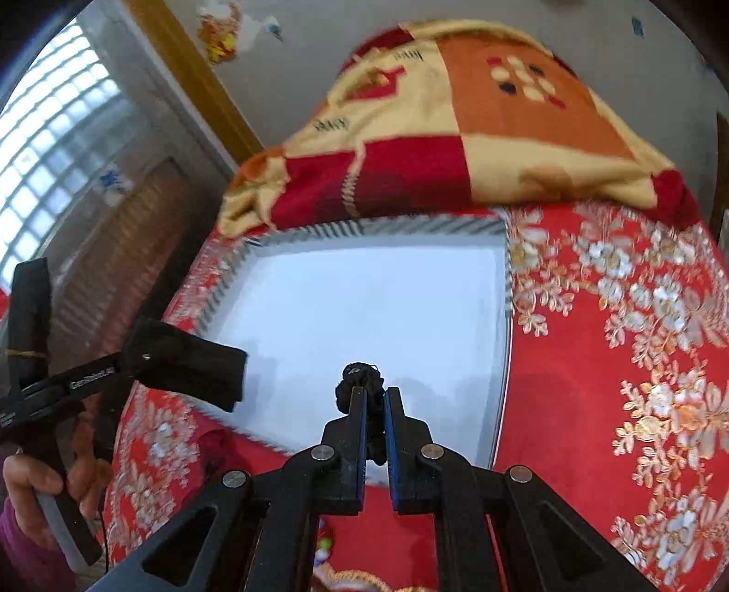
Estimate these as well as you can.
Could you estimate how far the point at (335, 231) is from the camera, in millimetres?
Somewhere near 315 mm.

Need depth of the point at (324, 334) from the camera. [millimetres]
267 mm or so.

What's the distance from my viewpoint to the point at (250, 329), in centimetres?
Close to 31.0 cm.

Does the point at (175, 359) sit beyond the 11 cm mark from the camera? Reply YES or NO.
YES.

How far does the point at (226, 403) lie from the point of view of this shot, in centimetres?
Estimated at 21.7 cm.

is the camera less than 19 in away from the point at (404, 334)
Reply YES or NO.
YES.

